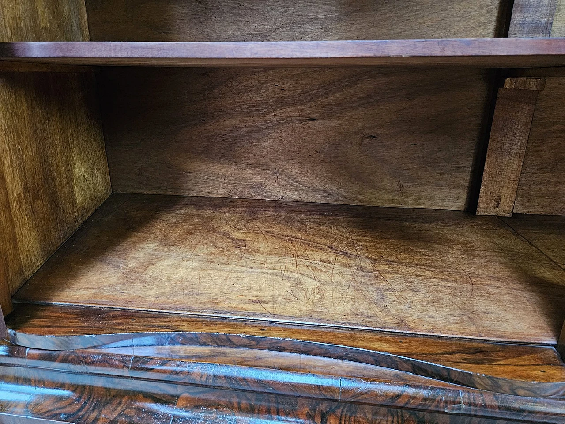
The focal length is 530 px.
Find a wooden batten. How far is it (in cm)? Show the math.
Pixel: (507, 145)
Endpoints: (492, 213), (523, 78)
Span in the image = sqrt((523 - 492)^2 + (213 - 78)^2) = 139 px
Actual span: about 25.0 cm
Depth = focal length * actual span / span in the image = 530 * 25.0 / 139 = 95.3 cm
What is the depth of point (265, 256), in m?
0.847
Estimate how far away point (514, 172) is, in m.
0.974
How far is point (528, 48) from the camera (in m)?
0.607
